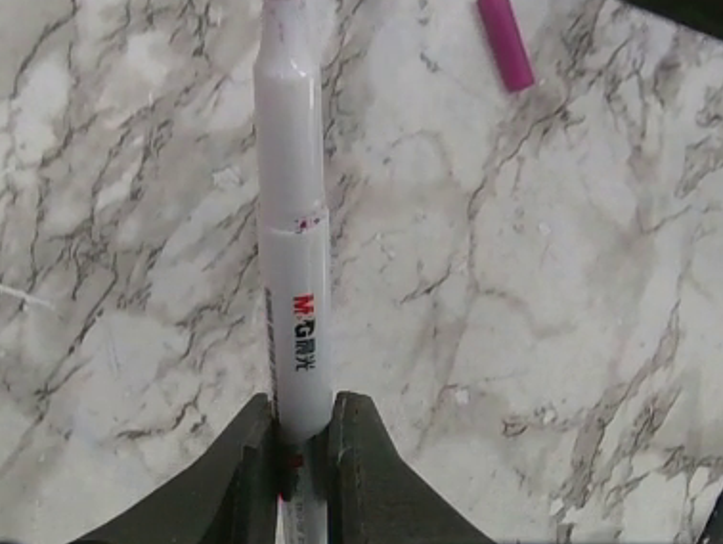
| point (679, 336) depth estimate | 359 millimetres |
| point (90, 133) camera range | 236 millimetres |
| range point (87, 46) to point (679, 336) | 286 millimetres |
| point (197, 66)/point (119, 523) closer to camera | point (119, 523) |
| camera depth of point (173, 355) | 241 millimetres |
| camera-nearest of point (87, 46) and point (525, 533) | point (87, 46) |
| real distance point (173, 355) to point (525, 533) | 163 millimetres |
